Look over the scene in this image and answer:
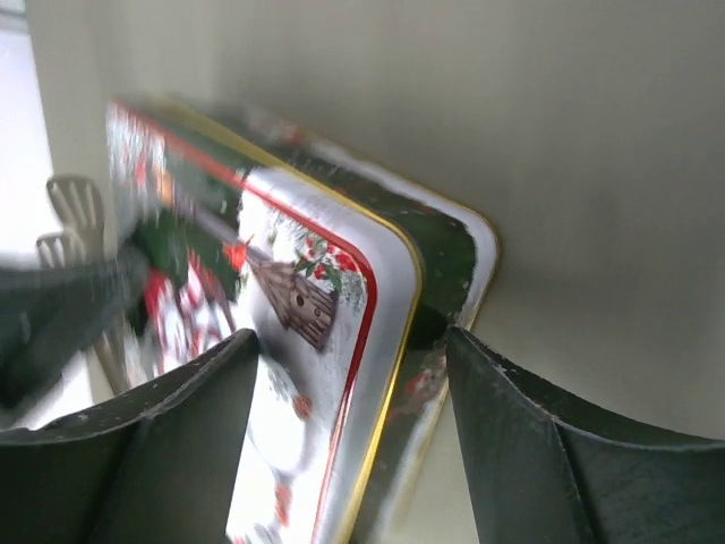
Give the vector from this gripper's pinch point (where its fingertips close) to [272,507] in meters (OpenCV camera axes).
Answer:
(-0.029, 0.063, 0.010)

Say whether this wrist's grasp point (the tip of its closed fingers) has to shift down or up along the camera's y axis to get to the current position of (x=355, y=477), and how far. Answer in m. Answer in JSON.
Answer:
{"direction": "down", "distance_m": 0.039}

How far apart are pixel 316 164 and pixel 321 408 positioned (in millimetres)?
83

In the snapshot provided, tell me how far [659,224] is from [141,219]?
196 mm

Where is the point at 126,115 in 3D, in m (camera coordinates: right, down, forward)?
(-0.106, -0.072, 0.198)

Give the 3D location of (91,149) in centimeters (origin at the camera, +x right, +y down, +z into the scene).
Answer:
(-26.9, -12.5, 43.5)

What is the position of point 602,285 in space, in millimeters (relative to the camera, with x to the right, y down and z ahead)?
(70, 3, 129)

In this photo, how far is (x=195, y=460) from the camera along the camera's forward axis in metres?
0.091

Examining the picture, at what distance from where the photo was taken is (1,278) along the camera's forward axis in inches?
7.06

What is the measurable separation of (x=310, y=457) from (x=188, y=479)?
5.5 cm

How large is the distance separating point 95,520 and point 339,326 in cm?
6.8

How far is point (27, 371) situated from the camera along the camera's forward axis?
183 mm

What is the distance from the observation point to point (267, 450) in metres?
0.154

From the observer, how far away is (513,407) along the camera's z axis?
0.278 ft

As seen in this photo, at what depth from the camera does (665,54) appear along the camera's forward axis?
0.358 ft

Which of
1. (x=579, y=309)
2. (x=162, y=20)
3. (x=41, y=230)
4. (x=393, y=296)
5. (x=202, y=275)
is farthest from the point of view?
(x=41, y=230)

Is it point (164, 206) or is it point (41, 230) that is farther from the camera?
point (41, 230)

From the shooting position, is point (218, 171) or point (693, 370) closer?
point (693, 370)

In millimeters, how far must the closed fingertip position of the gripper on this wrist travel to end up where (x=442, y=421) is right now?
62

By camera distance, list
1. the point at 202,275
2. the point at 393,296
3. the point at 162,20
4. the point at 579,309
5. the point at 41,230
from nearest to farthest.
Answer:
1. the point at 393,296
2. the point at 579,309
3. the point at 202,275
4. the point at 162,20
5. the point at 41,230

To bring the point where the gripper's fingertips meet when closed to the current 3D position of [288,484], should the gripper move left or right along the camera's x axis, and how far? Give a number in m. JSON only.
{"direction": "left", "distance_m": 0.021}

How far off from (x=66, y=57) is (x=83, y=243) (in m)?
0.191

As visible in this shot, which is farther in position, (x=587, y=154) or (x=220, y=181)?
(x=220, y=181)

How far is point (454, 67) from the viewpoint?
149 millimetres

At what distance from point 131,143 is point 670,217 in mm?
203

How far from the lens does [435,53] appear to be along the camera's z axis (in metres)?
0.153

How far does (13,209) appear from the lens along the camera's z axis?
1.925ft
